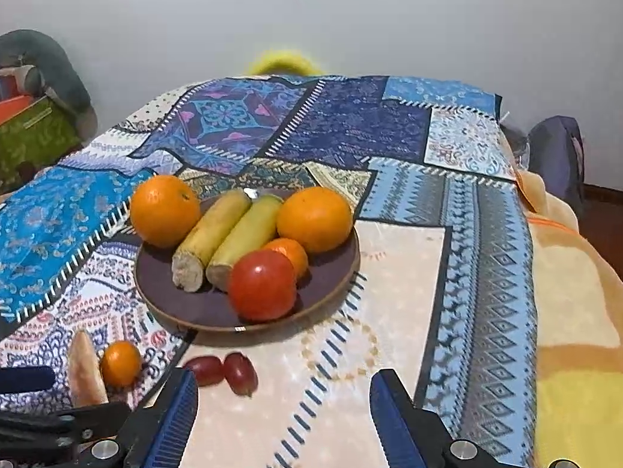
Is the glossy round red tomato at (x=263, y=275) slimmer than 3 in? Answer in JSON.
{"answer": true}
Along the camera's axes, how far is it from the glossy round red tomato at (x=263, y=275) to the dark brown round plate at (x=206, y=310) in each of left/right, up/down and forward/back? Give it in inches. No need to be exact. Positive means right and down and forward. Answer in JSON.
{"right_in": -2, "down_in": 1, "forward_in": 1}
